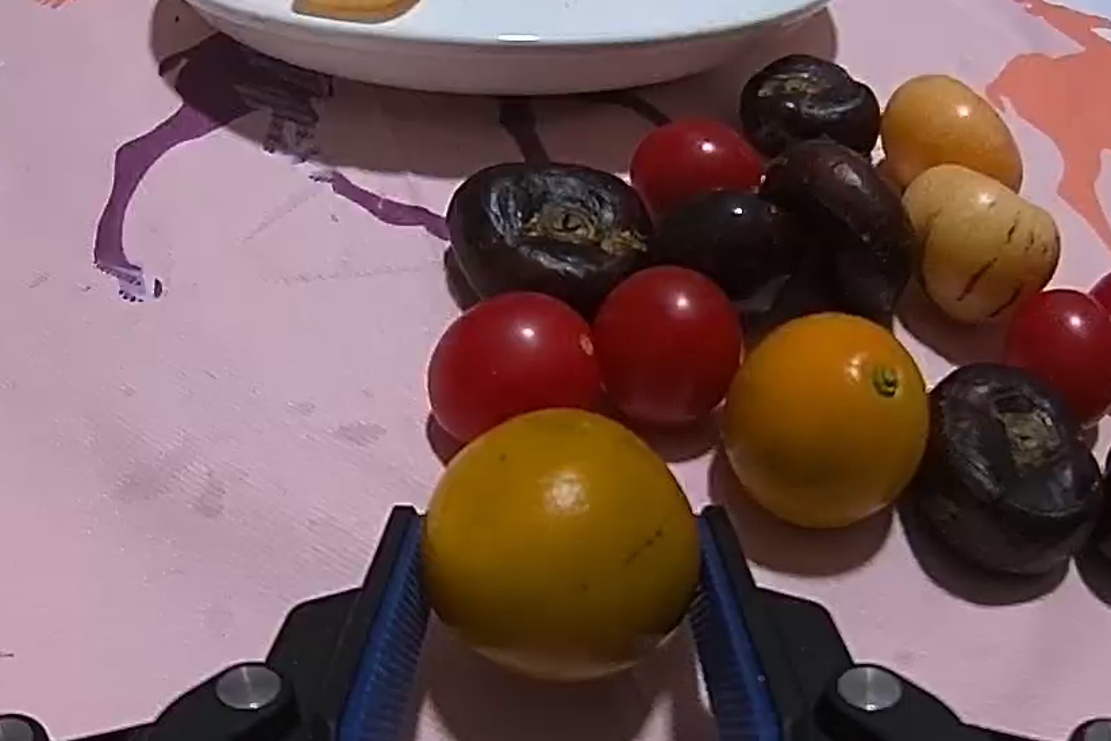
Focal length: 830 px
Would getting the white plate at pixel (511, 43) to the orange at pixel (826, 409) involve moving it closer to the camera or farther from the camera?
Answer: Closer.
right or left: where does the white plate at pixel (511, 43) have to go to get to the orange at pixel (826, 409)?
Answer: Right.
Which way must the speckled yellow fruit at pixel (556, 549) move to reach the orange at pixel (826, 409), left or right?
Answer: Right.
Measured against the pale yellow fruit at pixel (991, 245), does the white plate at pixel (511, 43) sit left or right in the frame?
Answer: Left.
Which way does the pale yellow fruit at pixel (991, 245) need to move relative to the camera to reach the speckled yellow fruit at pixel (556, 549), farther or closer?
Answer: Closer.
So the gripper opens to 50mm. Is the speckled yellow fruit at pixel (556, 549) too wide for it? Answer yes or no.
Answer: No.
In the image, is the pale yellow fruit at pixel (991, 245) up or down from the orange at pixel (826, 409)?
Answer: Up.
